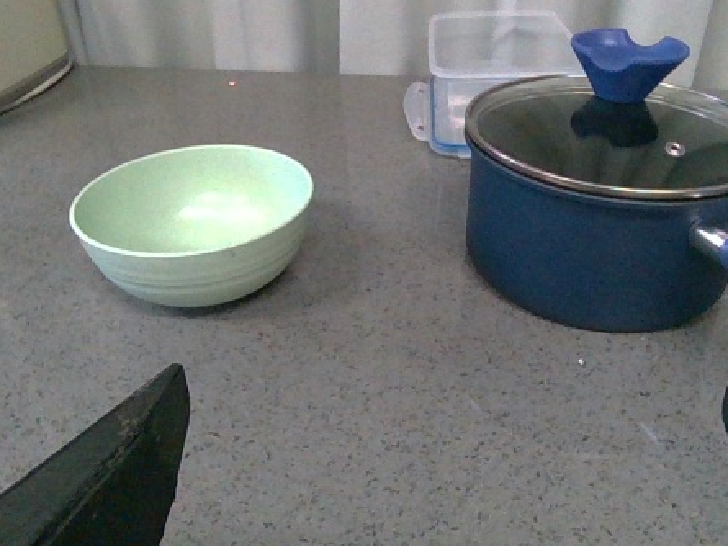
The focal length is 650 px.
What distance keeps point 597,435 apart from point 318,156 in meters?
0.341

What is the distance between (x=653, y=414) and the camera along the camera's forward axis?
295 mm

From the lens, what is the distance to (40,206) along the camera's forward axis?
19.05 inches

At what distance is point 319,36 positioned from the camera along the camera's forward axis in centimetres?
73.9

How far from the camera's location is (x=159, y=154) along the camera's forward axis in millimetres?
408

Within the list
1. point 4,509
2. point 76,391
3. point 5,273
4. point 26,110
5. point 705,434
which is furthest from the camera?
point 26,110

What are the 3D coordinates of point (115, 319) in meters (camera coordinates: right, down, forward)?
(-0.137, 0.025, 0.366)

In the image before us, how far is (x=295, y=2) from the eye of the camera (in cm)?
70.6

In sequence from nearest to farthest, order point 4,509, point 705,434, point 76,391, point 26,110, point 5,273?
point 4,509 → point 705,434 → point 76,391 → point 5,273 → point 26,110

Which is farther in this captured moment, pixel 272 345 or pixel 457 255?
pixel 457 255

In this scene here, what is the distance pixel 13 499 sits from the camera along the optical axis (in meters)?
0.073

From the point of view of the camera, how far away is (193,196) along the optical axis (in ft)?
1.392

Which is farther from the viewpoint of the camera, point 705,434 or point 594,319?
point 594,319

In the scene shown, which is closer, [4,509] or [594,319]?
[4,509]

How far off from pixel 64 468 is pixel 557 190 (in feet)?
0.870

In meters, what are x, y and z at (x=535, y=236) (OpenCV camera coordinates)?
(0.088, -0.019, 0.328)

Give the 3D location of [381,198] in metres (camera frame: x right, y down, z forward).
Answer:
(0.014, -0.055, 0.480)

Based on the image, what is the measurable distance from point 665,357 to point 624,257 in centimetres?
5.9

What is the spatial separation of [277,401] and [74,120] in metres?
0.454

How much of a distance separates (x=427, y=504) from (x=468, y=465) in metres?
0.026

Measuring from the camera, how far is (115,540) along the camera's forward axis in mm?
81

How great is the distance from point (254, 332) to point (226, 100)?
39.0cm

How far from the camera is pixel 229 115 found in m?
0.634
